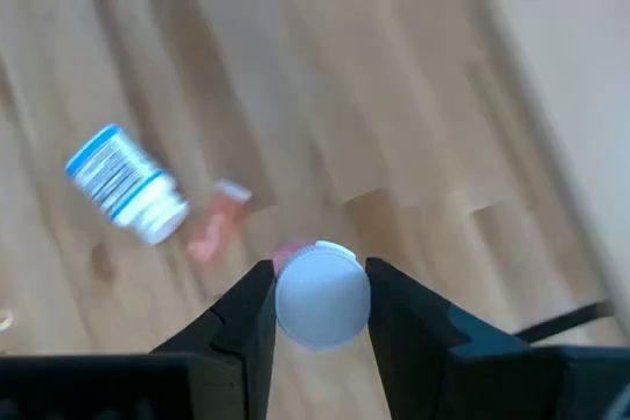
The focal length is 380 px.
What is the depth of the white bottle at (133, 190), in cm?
26.8
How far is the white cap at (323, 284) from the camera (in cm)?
9.6
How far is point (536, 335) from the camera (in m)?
0.288
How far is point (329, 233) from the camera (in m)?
0.299
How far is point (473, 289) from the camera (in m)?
0.292
